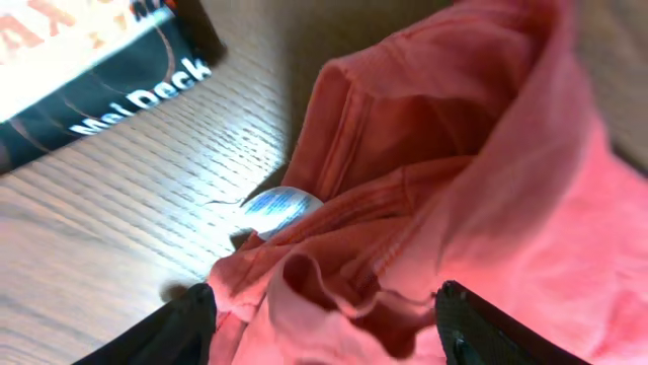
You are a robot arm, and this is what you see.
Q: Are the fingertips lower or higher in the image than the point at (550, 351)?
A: higher
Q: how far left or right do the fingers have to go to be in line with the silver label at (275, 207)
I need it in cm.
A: left by 2.2
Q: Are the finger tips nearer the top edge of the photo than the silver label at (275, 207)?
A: no
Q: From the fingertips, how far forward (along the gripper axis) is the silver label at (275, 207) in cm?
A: 5.7
